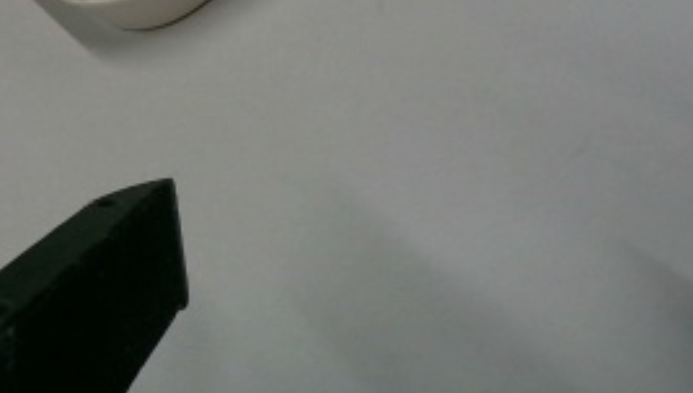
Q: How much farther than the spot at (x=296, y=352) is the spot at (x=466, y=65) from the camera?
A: 2.8 centimetres.
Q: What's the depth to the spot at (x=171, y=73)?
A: 17.6 centimetres.
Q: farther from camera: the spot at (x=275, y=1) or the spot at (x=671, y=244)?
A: The spot at (x=275, y=1).
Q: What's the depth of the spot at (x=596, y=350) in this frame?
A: 10.4 centimetres.
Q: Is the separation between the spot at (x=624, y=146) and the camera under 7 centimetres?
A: Nope.
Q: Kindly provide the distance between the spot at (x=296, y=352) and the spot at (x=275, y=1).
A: 11.6 centimetres.
